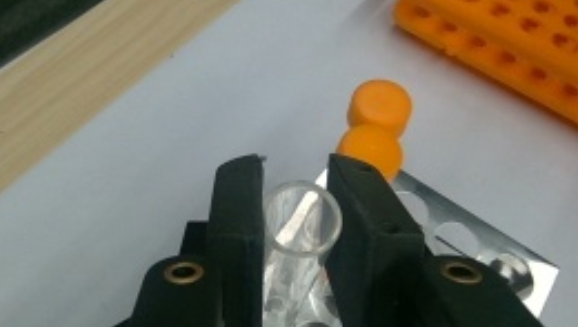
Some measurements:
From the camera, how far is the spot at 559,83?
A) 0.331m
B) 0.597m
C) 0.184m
A
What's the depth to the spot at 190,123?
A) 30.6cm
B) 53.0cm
A
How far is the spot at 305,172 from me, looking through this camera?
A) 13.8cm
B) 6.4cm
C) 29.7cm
C
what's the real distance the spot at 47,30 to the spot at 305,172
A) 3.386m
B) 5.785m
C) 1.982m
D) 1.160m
D
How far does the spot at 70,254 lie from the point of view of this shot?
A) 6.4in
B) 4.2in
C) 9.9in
C
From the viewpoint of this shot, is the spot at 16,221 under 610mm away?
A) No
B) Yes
B
